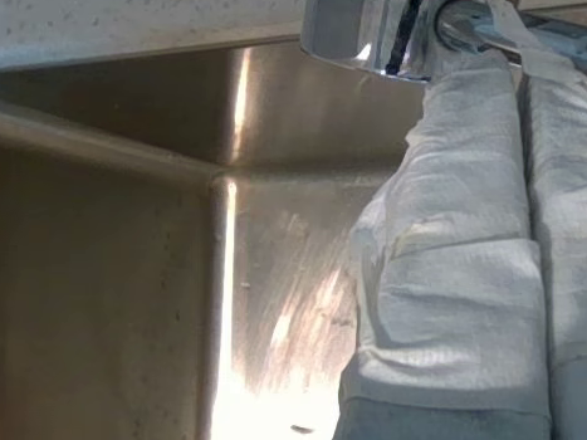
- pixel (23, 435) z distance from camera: 41.2 centimetres
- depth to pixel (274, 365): 49.1 centimetres
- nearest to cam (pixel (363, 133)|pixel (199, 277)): pixel (363, 133)
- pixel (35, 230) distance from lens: 41.4 centimetres
